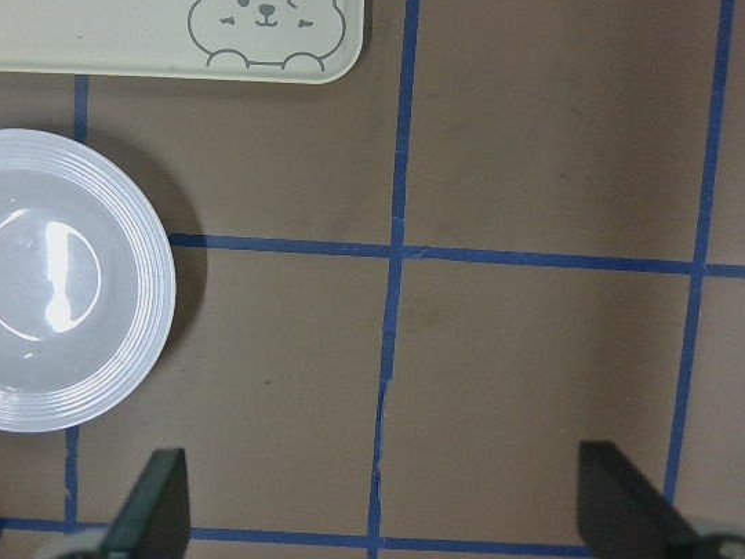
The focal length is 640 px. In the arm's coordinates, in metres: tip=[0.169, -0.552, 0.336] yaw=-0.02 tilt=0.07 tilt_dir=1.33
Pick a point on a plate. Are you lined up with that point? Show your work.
Plate: pixel (32, 269)
Going straight down, the gripper lands at: (341, 284)
Gap right in the image: about -0.235 m
Gap up in the image: about 0.019 m
Image right, in the arm's axes = (cos(yaw), sin(yaw)) = (cos(-0.02), sin(-0.02)) = (1.000, -0.020)
Image up, in the arm's axes = (-sin(yaw), cos(yaw)) = (0.020, 1.000)
Move = gap right * image right + gap up * image up = -0.235 * (1.000, -0.020) + 0.019 * (0.020, 1.000) = (-0.235, 0.024) m
New position = tip + move = (0.169, -0.552) + (-0.235, 0.024) = (-0.066, -0.528) m
Length of the move = sqrt((-0.235)^2 + 0.024^2) = 0.236 m
Lined up (within 0.02 m)? 0.236 >= 0.02, so no
